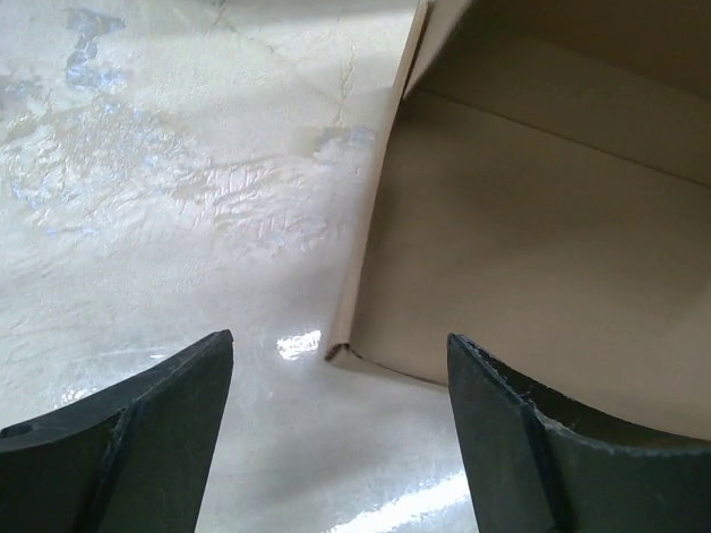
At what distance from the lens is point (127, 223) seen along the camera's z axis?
0.229 metres

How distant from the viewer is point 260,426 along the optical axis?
20.9 cm

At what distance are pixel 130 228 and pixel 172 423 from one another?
159 millimetres

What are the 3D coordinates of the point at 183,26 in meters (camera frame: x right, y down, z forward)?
(-0.105, -0.147, 0.272)

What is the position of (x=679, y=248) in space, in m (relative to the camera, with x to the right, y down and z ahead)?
(0.206, -0.011, 0.274)

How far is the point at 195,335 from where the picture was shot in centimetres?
21.7

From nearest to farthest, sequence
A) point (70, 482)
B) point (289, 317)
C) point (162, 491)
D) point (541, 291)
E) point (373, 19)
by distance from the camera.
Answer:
1. point (70, 482)
2. point (162, 491)
3. point (289, 317)
4. point (541, 291)
5. point (373, 19)

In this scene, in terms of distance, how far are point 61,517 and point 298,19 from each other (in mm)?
298

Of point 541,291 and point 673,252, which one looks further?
point 673,252

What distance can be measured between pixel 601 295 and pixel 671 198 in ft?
0.304

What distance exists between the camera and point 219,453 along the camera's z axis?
203 mm

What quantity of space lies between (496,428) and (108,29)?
0.987 ft

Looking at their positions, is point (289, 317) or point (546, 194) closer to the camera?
point (289, 317)

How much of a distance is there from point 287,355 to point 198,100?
157 mm

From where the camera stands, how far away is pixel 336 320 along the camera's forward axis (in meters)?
0.229

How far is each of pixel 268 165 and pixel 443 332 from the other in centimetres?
13.4

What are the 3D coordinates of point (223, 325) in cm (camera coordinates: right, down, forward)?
(-6.6, 2.9, 22.1)

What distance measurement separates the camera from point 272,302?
8.99 inches

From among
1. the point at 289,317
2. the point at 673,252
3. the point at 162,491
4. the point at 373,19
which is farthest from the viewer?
the point at 373,19

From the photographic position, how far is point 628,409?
237 millimetres

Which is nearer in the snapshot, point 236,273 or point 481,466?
point 481,466

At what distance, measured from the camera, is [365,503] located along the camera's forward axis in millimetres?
205

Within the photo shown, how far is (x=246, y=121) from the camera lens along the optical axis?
258 millimetres
